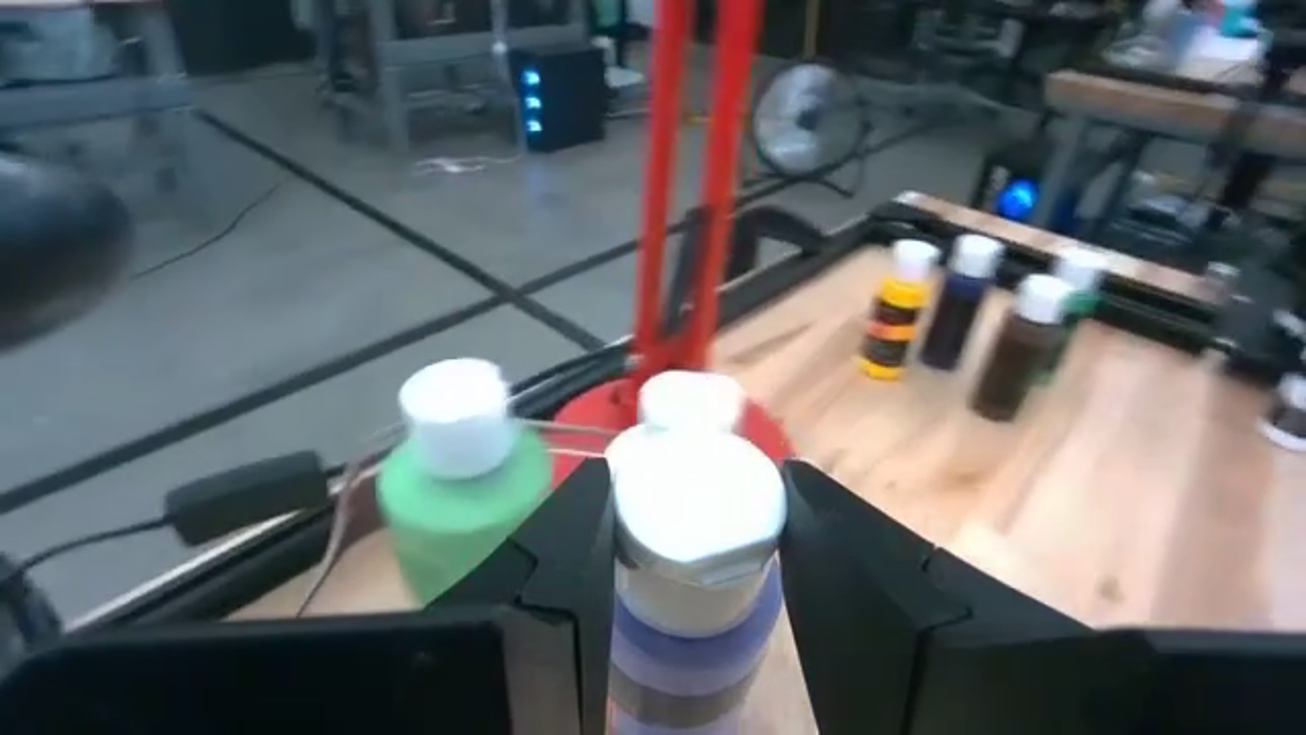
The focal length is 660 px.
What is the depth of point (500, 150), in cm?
357.7
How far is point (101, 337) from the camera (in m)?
1.97
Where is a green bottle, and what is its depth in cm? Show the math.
Position in the image: (1082, 264)
Opposite edges: (1053, 375), (1085, 248)
Span in the image = √((1085 − 1053)² + (375 − 248)²) = 131 px
True span ≈ 9.7 cm
Distance = focal length × true span / span in the image = 660 × 9.7 / 131 = 48.9 cm
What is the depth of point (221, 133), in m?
3.51
